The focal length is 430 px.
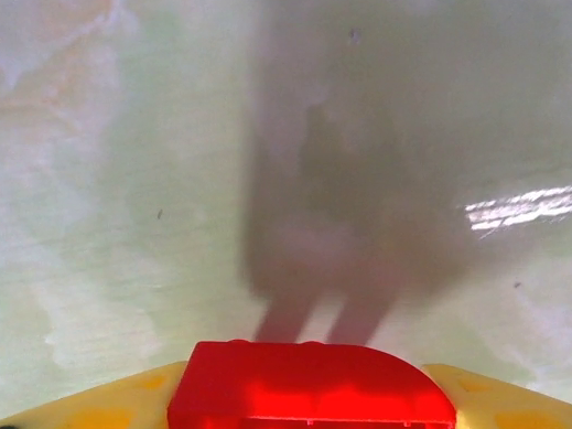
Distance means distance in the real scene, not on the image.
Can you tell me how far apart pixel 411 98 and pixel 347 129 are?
0.013 meters

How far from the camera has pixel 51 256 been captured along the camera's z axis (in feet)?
0.311

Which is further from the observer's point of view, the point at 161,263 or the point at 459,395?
the point at 161,263

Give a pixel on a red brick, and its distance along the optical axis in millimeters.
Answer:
(311,422), 74 millimeters

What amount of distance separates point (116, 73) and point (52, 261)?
0.043 meters

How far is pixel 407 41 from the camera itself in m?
0.076

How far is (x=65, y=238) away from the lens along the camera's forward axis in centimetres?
9.3

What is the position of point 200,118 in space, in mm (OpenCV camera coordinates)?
(-16, -18, 83)

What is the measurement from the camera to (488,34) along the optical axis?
7.4 cm

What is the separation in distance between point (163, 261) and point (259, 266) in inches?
0.81

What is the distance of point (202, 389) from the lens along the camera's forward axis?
0.075 meters

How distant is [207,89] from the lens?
0.265 ft

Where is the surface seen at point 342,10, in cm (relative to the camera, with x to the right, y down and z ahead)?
(1.0, -3.5, 7.5)

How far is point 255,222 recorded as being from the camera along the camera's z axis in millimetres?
89

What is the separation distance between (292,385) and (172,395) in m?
0.021

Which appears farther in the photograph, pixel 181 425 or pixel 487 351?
pixel 487 351

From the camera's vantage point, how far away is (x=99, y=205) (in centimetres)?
9.0
